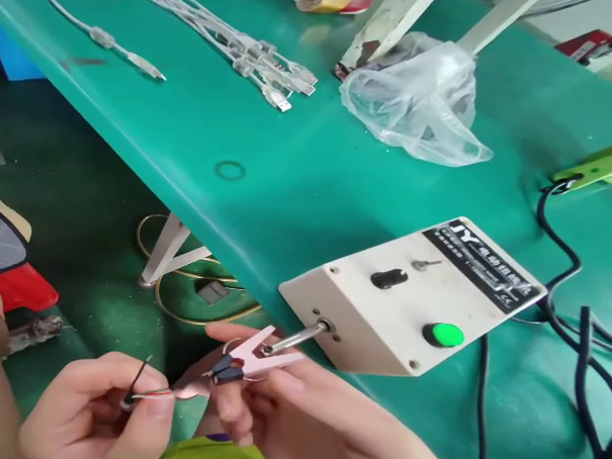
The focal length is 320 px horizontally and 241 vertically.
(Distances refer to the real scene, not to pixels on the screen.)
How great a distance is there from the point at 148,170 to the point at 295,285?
178 millimetres

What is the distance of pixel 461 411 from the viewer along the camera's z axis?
26.6 centimetres

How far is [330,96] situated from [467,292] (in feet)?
1.241

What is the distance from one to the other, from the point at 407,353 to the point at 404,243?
9.7cm

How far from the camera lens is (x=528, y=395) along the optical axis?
311 millimetres

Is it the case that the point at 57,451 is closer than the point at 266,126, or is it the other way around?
the point at 57,451

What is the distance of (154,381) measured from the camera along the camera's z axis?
0.440 ft

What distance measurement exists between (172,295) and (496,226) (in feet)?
2.910

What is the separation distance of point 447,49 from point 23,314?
1.050 metres

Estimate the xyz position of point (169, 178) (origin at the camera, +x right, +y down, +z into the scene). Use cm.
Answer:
(-11.6, -6.0, 26.1)

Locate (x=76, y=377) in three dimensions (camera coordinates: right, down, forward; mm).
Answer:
(-105, 94, 117)

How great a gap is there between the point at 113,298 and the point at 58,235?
1.229 ft

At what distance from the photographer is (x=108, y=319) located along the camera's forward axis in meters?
0.797

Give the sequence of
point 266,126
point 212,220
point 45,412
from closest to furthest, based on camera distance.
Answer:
point 45,412 < point 212,220 < point 266,126

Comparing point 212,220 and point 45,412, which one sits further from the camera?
point 212,220

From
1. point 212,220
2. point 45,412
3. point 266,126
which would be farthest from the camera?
point 266,126

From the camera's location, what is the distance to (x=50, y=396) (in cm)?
11.1

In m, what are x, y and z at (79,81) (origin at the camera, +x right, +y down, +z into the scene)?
(-0.221, -0.201, 0.284)

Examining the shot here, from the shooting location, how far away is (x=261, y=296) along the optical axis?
0.238 metres

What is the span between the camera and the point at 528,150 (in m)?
0.662

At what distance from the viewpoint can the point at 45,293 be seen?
27.54 inches

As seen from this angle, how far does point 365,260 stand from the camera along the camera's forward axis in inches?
8.83

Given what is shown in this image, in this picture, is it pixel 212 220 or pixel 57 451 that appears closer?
pixel 57 451
